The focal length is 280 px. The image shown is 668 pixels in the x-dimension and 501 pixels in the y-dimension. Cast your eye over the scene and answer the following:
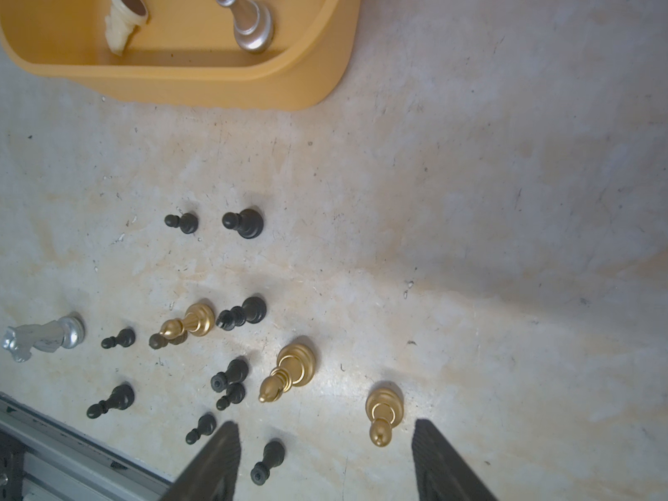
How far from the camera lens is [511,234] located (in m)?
0.17

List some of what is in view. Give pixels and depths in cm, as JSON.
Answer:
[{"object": "gold pawn", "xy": [383, 413], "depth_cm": 18.0}]

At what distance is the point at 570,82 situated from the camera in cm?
16.3

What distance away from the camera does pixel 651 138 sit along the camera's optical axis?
155 mm

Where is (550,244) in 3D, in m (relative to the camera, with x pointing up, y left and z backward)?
(0.003, -0.126, -0.167)

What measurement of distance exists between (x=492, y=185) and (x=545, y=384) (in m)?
0.12

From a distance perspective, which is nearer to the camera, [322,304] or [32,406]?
[322,304]

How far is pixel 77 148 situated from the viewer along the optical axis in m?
0.26

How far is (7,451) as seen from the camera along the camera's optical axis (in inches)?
11.05

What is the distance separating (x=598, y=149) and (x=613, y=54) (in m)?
0.05

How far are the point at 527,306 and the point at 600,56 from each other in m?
0.13

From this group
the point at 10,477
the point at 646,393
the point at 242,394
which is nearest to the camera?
the point at 646,393

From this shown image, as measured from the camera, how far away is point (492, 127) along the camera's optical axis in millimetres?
173

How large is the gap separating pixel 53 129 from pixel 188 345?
23.4cm

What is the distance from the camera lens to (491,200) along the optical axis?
0.17 m

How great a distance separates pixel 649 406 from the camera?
0.16 meters

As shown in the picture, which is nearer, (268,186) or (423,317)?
(423,317)

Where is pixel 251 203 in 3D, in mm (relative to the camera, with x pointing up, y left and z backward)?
(33, 63, -215)
